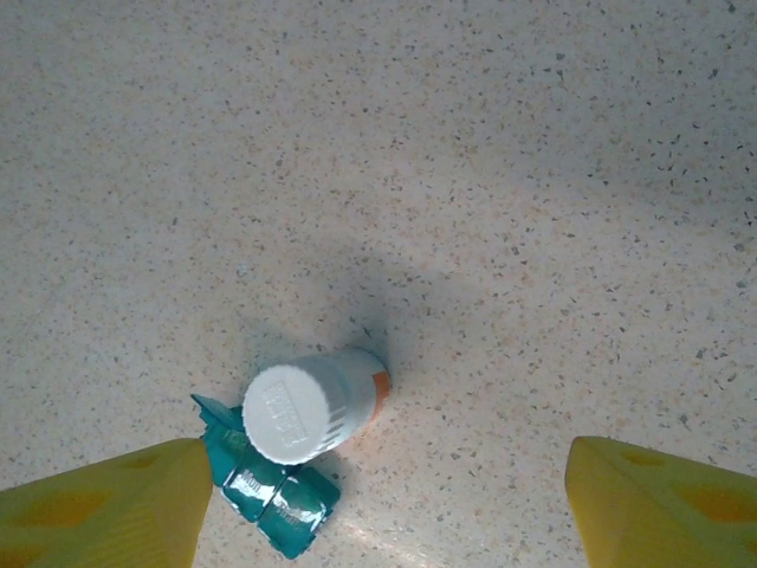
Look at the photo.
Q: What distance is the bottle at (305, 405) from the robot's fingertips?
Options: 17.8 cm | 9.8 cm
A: 9.8 cm
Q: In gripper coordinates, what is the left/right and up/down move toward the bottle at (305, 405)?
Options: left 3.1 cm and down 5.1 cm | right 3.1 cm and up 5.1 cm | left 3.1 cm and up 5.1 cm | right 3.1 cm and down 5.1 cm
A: left 3.1 cm and down 5.1 cm
